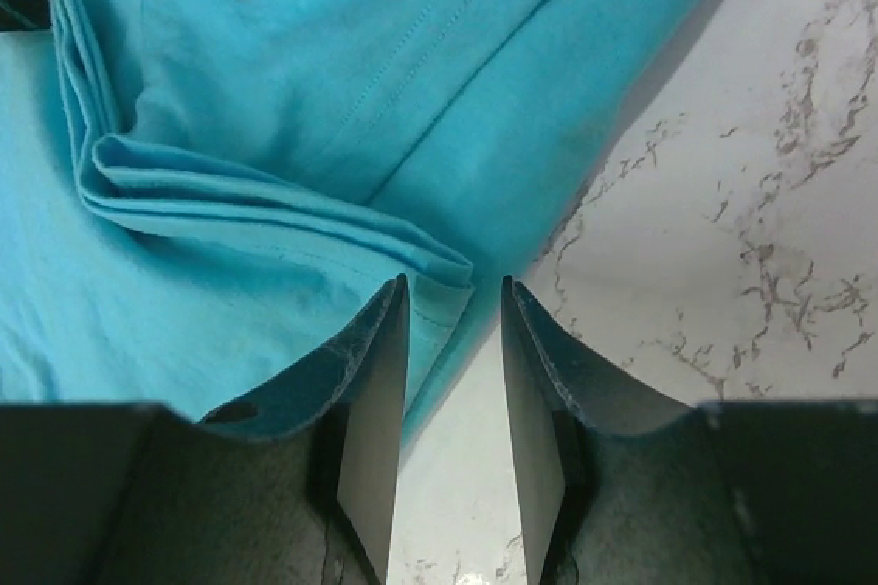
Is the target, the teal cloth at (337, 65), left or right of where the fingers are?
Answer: The teal cloth at (337, 65)? left.
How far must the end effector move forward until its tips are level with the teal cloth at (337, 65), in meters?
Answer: Looks like 0.054 m.
